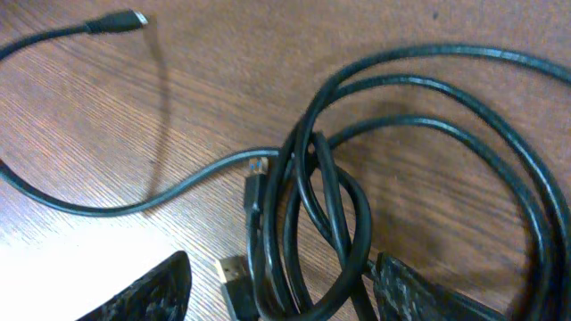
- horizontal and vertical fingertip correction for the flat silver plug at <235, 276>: left: 1.0 inches, down: 1.8 inches
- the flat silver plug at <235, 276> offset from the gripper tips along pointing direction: 1.5 inches
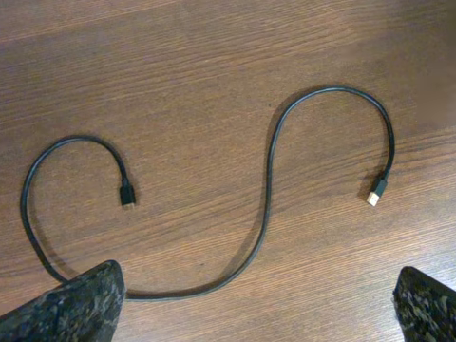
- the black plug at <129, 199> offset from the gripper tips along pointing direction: 8.6 inches
